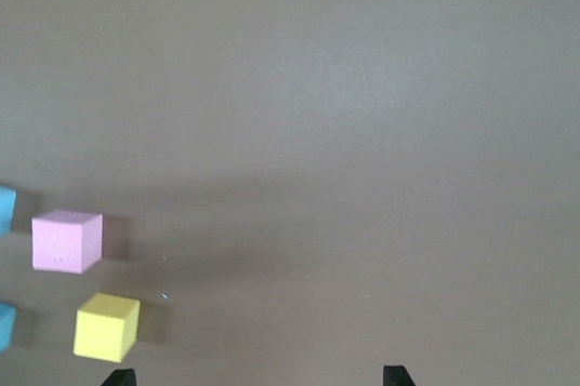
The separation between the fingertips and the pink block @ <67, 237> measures 430mm.
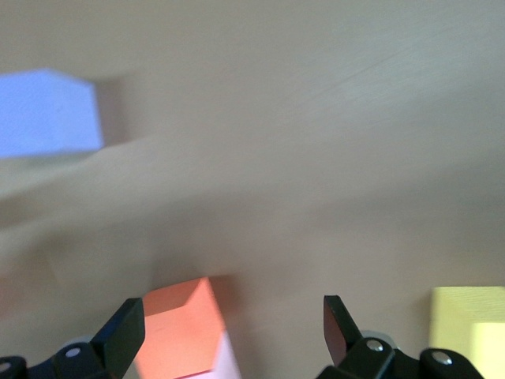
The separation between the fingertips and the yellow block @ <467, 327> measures 209mm.
